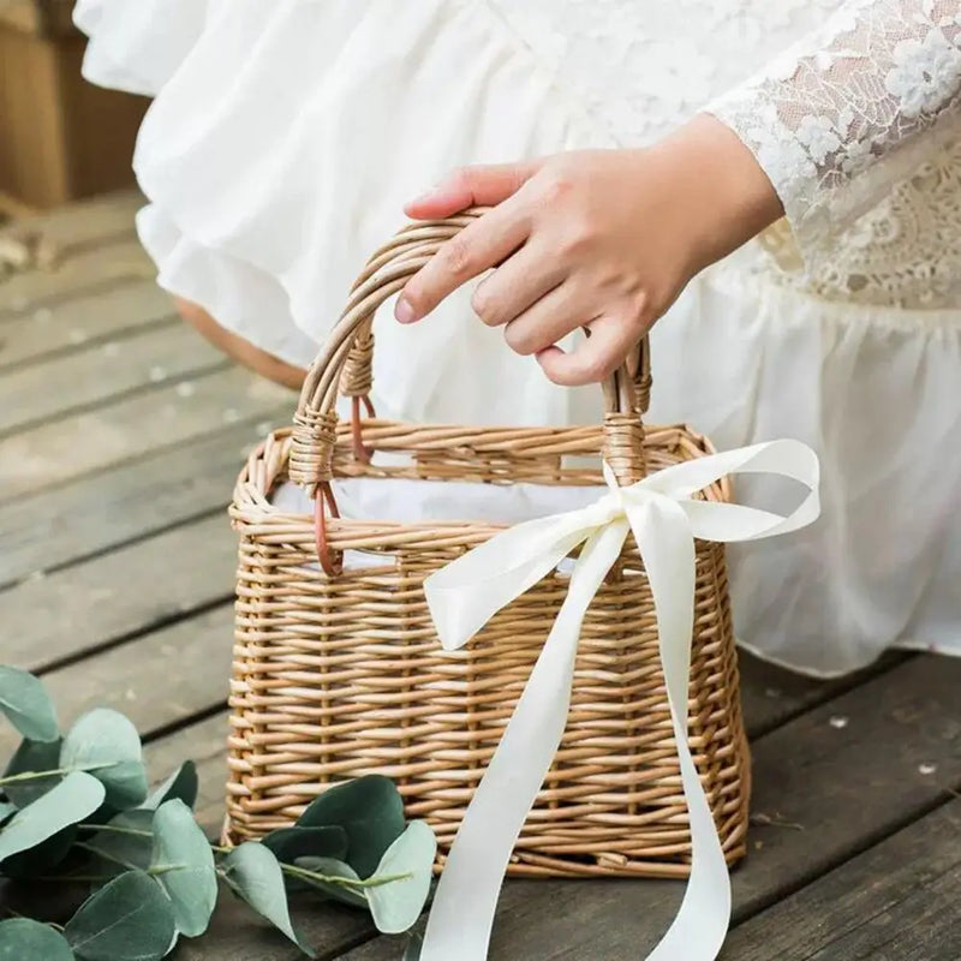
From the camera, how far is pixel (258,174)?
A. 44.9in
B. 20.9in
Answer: A. 44.9in
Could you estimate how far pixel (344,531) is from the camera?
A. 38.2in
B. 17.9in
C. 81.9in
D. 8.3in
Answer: A. 38.2in
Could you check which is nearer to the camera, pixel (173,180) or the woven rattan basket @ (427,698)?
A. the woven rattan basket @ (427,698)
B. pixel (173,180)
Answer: A. the woven rattan basket @ (427,698)
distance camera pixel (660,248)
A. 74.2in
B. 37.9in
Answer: B. 37.9in
